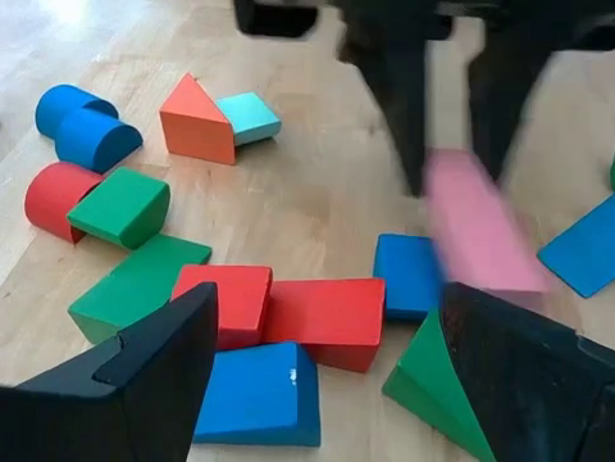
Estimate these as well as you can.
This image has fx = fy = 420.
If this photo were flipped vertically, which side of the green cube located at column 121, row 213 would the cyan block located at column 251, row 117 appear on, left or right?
right
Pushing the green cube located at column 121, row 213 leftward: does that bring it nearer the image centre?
no
